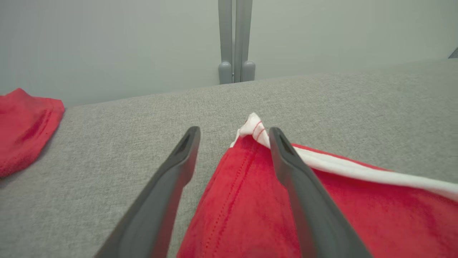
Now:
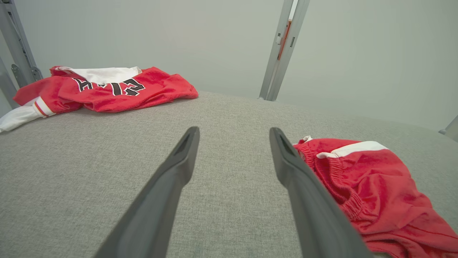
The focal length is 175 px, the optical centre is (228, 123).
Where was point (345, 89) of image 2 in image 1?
[349, 19]
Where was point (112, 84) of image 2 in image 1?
out of view
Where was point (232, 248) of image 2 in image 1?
out of view
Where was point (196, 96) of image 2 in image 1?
[35, 155]
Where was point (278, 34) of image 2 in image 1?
out of view
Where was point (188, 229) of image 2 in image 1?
out of view
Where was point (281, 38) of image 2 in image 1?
out of view
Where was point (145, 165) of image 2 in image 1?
out of view
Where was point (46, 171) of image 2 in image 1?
out of view
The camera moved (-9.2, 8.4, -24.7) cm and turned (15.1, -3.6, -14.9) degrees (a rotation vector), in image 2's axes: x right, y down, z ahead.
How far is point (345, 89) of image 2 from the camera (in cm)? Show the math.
Match in image 1: (349, 19)
Lens distortion: too large to triangulate
Depth by eye ≈ 72.1 cm
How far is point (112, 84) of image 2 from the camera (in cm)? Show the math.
Match in image 1: out of view, so can't triangulate
Depth by eye ≈ 34.9 cm
